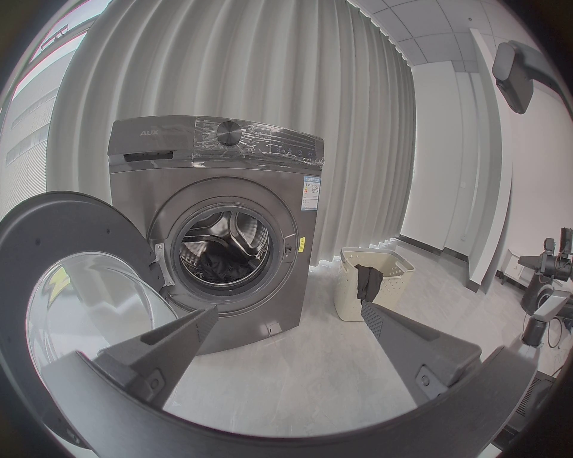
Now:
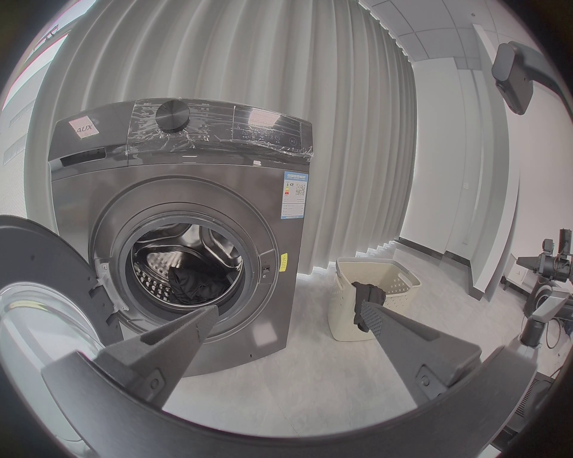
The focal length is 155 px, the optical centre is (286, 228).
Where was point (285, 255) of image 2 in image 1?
[303, 239]
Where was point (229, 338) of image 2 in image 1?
[255, 311]
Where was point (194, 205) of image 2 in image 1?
[241, 199]
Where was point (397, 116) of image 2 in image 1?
[396, 120]
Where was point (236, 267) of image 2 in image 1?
[256, 256]
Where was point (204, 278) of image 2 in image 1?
[231, 263]
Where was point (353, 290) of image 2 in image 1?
[355, 272]
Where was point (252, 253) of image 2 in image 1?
[279, 236]
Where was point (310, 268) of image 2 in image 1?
[317, 260]
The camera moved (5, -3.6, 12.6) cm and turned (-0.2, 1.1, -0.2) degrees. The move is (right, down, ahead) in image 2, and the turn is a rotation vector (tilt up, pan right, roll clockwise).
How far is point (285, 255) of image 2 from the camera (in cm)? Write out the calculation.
Match in image 1: (303, 239)
Lens distortion: small
Corrected for the turn = (303, 239) rotated by (0.2, -1.1, 0.2) degrees = (300, 238)
Shift in y = 238 − 255 = -17 px
Pixels from centre = 238 − 228 = 10 px
Depth = (focal length × move down − pixels from centre × move ahead) ÷ shift = (155 × (-3.6) − 10 × 12.6) ÷ (-17) = (-558 − 126) ÷ (-17) = -684 ÷ (-17) = 40.2 cm
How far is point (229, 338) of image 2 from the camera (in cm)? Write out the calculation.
Match in image 1: (255, 311)
Lens distortion: too large to triangulate
Depth by eye ≈ 40.5 cm
